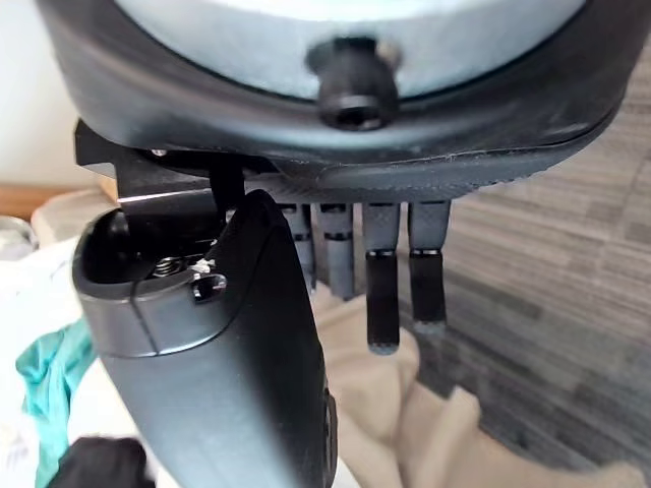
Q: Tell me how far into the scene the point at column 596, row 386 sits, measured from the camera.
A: 54.4 cm
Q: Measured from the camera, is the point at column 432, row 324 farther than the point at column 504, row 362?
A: nope
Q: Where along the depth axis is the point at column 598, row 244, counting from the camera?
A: 51.3 cm
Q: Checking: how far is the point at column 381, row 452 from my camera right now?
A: 27.4 cm
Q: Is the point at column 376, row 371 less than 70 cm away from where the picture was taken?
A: yep
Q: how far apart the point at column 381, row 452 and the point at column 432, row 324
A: 20.0 cm
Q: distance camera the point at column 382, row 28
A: 4.3 cm
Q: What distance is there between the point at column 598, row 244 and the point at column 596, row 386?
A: 25.8 cm
